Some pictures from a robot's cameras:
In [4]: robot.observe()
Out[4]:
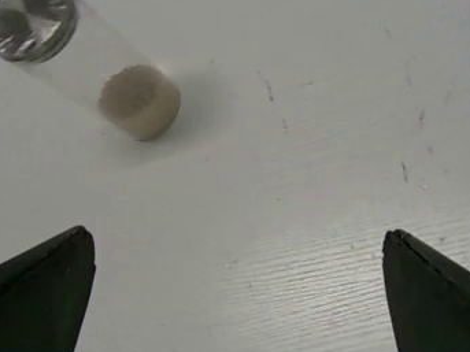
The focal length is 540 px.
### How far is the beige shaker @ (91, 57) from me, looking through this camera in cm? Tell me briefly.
Close to 38.8 centimetres.

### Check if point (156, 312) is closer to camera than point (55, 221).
Yep

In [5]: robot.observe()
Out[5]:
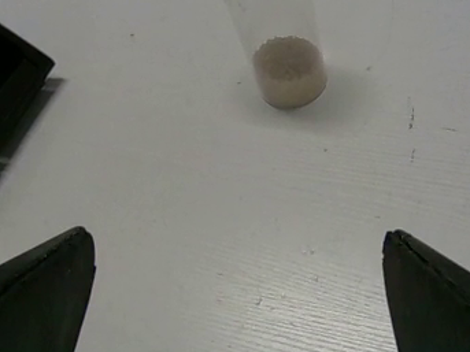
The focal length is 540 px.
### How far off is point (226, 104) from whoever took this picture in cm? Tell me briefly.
Around 51.1 centimetres.

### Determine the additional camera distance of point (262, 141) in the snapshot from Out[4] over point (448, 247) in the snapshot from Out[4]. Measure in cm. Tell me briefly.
Just about 8.6 centimetres.

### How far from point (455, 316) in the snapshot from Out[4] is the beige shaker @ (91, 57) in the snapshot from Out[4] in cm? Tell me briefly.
Roughly 34.4 centimetres in a straight line.

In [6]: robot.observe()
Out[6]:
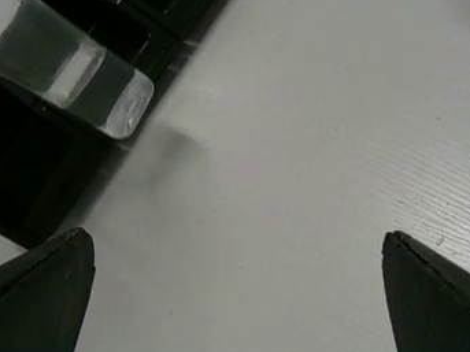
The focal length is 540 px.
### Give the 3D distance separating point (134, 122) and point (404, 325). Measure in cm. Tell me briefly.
Somewhere around 32.2 centimetres.

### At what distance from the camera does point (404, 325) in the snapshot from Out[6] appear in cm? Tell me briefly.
12.5 centimetres, roughly.

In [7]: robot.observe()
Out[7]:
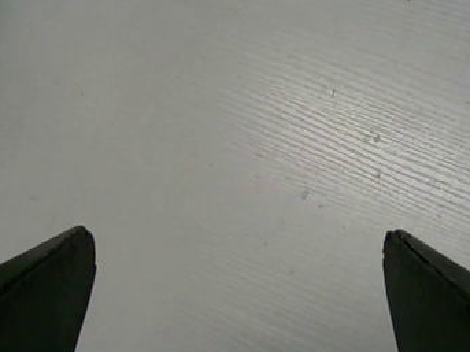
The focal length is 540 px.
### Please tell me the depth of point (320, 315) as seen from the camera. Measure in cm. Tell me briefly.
About 32.3 centimetres.

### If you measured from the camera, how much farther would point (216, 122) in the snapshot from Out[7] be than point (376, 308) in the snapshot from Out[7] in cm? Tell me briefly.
The gap is 4.7 centimetres.

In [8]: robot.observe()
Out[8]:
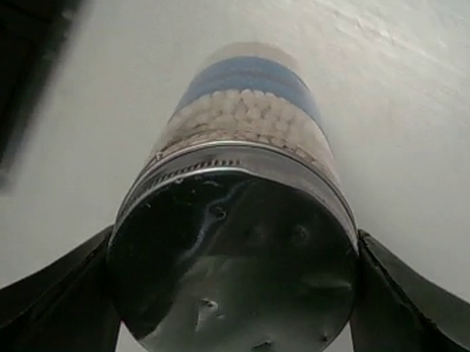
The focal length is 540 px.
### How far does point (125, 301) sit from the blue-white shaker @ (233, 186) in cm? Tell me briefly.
I get 4.0 centimetres.

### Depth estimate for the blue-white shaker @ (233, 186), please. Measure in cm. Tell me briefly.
Close to 11.2 centimetres.

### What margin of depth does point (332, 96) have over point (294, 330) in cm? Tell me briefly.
Close to 21.7 centimetres.

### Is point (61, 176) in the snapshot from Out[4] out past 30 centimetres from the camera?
Yep

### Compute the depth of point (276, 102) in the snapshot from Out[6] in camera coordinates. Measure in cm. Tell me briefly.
Somewhere near 46.3 centimetres.

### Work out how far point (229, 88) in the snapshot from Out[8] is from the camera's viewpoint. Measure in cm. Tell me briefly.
I'd estimate 17.5 centimetres.

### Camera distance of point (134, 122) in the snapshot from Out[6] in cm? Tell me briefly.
Estimated at 41.5 centimetres.

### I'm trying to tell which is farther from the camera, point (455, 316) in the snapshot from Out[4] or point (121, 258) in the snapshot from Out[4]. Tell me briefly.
Point (121, 258) in the snapshot from Out[4] is deeper.

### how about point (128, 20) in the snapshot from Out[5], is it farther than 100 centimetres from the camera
Nope

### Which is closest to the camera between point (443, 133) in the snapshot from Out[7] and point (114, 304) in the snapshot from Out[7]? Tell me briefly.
Point (443, 133) in the snapshot from Out[7], it seems.

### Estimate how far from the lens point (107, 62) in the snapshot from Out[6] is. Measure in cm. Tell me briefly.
Its depth is about 38.6 centimetres.

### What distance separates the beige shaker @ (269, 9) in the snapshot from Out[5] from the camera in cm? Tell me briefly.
I'd estimate 39.0 centimetres.

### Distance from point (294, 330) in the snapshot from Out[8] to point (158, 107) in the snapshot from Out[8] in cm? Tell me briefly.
The distance is about 26.3 centimetres.

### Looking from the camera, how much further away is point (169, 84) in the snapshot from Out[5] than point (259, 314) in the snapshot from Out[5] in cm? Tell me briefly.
It's 14.2 centimetres deeper.

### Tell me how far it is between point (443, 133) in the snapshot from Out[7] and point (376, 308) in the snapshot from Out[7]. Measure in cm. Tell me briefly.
I'd say 11.3 centimetres.

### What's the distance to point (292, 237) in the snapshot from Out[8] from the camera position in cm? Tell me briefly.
About 11.7 centimetres from the camera.

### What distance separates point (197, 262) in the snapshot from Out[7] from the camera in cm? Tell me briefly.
Close to 35.2 centimetres.

